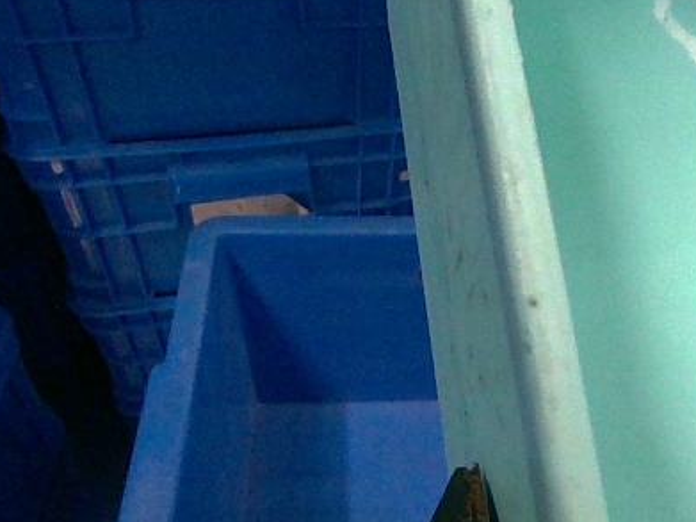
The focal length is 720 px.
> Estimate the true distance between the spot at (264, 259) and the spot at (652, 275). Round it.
13 in.
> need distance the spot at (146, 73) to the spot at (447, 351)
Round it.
17 in.
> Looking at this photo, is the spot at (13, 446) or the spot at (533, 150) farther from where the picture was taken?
The spot at (13, 446).
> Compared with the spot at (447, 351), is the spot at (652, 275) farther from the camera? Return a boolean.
True
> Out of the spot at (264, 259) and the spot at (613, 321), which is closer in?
The spot at (613, 321).
